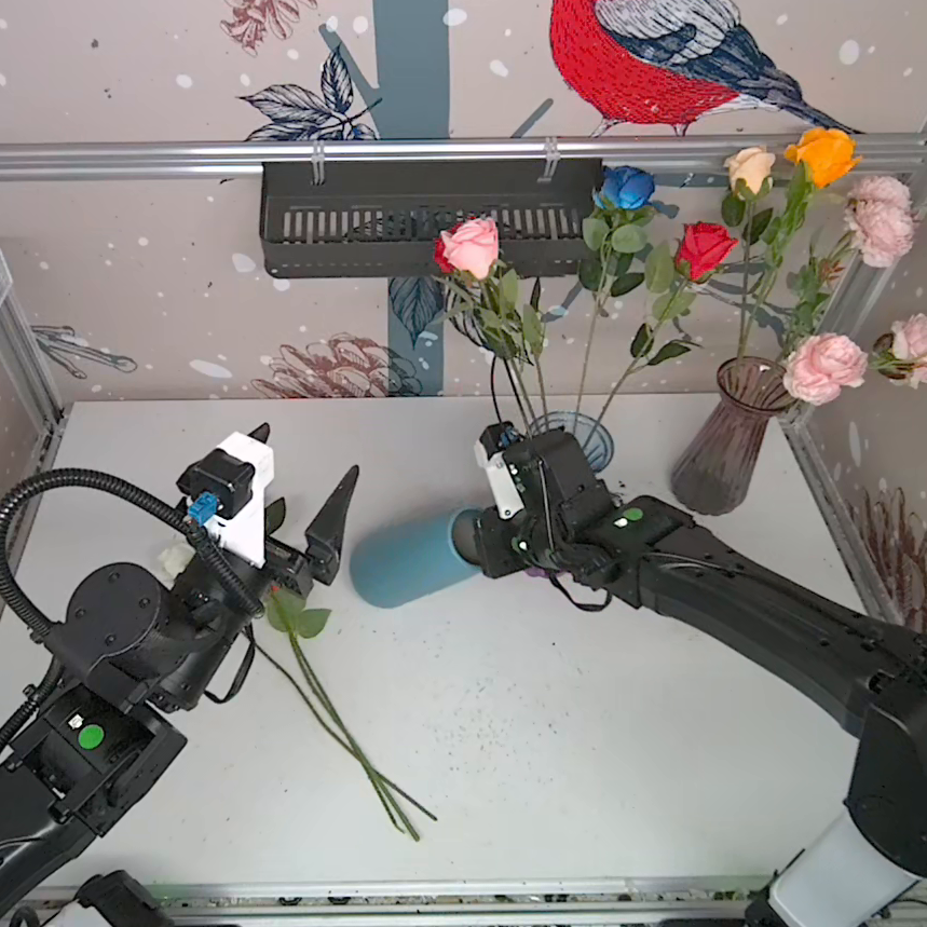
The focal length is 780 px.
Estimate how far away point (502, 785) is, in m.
0.865
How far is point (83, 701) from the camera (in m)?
0.506
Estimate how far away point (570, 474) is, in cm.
66.6
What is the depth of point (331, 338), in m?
1.211
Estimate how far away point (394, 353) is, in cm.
123.1
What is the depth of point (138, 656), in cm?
45.0
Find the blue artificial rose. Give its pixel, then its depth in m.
(612, 269), 0.871 m
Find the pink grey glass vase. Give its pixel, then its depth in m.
(714, 471), 1.071 m
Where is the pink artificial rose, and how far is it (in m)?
(489, 307), 0.845 m
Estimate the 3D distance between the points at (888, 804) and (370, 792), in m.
0.525
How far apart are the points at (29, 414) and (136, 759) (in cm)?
92.5
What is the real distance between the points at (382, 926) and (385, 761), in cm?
16.3
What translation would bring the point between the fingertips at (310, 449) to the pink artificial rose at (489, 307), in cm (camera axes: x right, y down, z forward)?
17.0, -16.1, 24.3
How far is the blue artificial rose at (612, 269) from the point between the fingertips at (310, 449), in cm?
46.0
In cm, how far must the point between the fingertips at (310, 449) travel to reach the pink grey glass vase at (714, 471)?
69.2
